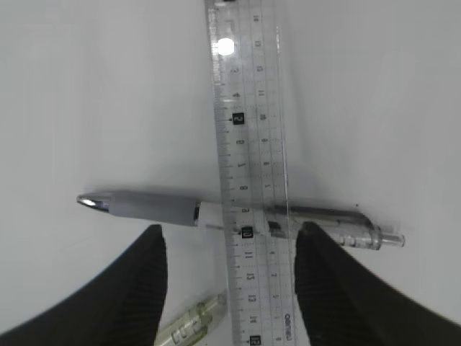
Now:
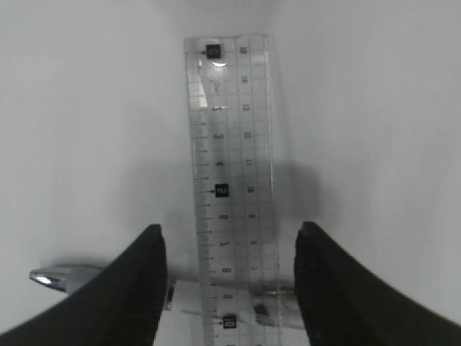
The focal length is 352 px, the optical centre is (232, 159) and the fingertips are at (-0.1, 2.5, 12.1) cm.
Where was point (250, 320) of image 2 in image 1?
[264, 231]
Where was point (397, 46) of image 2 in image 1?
out of view
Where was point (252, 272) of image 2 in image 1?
[265, 189]
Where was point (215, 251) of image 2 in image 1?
[233, 172]
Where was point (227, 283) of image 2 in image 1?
[244, 199]
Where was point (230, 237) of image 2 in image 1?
[246, 159]
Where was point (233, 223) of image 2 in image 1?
[248, 147]
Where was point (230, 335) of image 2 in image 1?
[248, 244]
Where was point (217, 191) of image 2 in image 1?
[234, 119]
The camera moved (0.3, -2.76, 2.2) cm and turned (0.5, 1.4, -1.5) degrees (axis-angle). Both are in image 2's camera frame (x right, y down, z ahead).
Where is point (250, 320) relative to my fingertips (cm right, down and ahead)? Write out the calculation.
In image 1: (264, 231)
Lens distortion: small
Corrected for the turn = (264, 231) rotated by (-0.5, -1.4, 1.5) degrees = (253, 235)
Disparity in y = 235 − 320 = -85 px
Pixels from centre = 235 − 159 = 76 px
Depth = (focal length × move down − pixels from centre × move ahead) ÷ disparity = (352 × (-2.76) − 76 × 2.2) ÷ (-85) = (-971.52 − 167.2) ÷ (-85) = -1138.72 ÷ (-85) = 13.4 cm
Right of the camera = (x − centre x) × depth ÷ focal length = (250 − 232) × 13.4 ÷ 352 = 0.7 cm
Down from the camera = (y − centre y) × depth ÷ focal length = (320 − 159) × 13.4 ÷ 352 = 6.1 cm
Offset = (right, down, depth) − fingertips = (0.7, 6.1, 13.4) − (-0.1, 2.5, 12.1) = (0.8, 3.6, 1.3) cm
Would the fingertips close on that exact spot? no
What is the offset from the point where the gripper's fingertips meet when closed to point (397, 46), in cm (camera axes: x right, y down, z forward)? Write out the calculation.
In image 1: out of view, so can't triangulate
Estimated depth ≈ 12.6 cm
Right of the camera = (x − centre x) × depth ÷ focal length = (397 − 232) × 12.6 ÷ 352 = 5.9 cm
Down from the camera = (y − centre y) × depth ÷ focal length = (46 − 159) × 12.6 ÷ 352 = -4.0 cm
Offset = (right, down, depth) − fingertips = (5.9, -4.0, 12.6) − (-0.1, 2.5, 12.1) = (6.0, -6.5, 0.5) cm
Would the fingertips close on that exact spot? no
